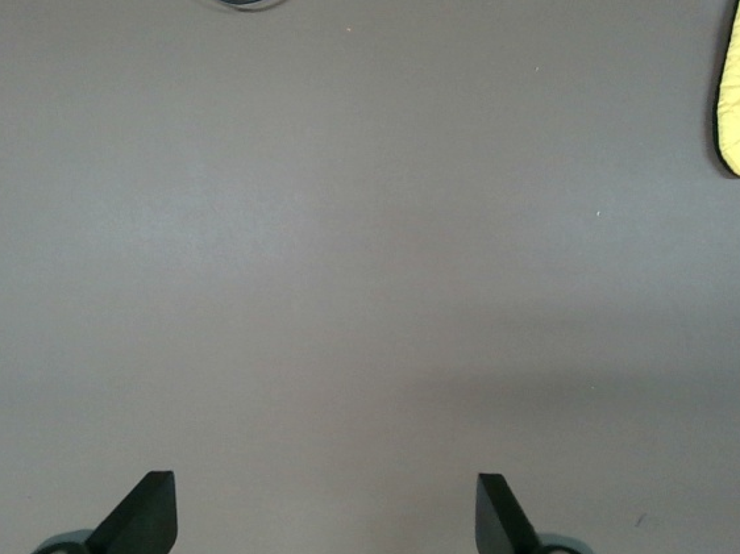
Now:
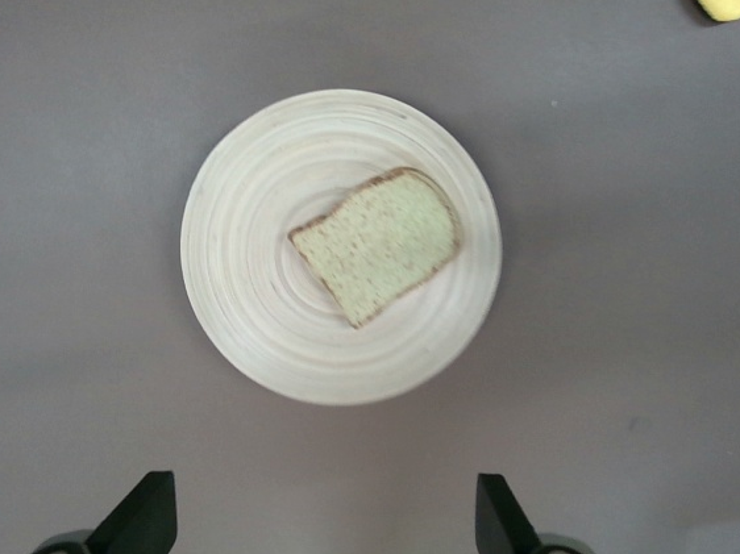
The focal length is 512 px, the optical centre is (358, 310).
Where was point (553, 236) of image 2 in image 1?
[585, 322]
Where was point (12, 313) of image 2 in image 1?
[115, 292]
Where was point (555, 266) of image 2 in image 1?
[583, 349]
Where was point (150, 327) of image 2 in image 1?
[224, 328]
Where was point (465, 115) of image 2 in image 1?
[524, 207]
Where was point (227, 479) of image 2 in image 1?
[249, 488]
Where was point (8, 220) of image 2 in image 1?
[139, 216]
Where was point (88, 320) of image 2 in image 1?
[175, 311]
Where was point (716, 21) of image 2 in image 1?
[738, 175]
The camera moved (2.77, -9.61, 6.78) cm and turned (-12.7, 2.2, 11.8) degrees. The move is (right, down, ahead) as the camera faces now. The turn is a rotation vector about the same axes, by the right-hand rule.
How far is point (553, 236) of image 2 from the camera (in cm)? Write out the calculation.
Match in image 1: (585, 322)
Lens distortion: small
With the camera's turn undone = (585, 322) rotated by (12.7, -2.2, -11.8) degrees = (554, 163)
Shift in y = 163 - 236 = -73 px
Pixels from centre = 163 - 310 = -147 px
Depth = (focal length · move down - pixels from centre · move ahead) / shift = (512 · (-9.61) - (-147) · 6.78) / (-73) = (-4920.32 - (-996.66)) / (-73) = -3923.66 / (-73) = 53.7 cm
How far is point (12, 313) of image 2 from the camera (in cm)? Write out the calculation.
Match in image 1: (115, 292)
Lens distortion: small
With the camera's turn undone = (115, 292) rotated by (12.7, -2.2, -11.8) degrees = (74, 230)
Shift in y = 230 - 313 = -83 px
Pixels from centre = 230 - 310 = -80 px
Depth = (focal length · move down - pixels from centre · move ahead) / shift = (512 · (-9.61) - (-80) · 6.78) / (-83) = (-4920.32 - (-542.4)) / (-83) = -4377.92 / (-83) = 52.7 cm
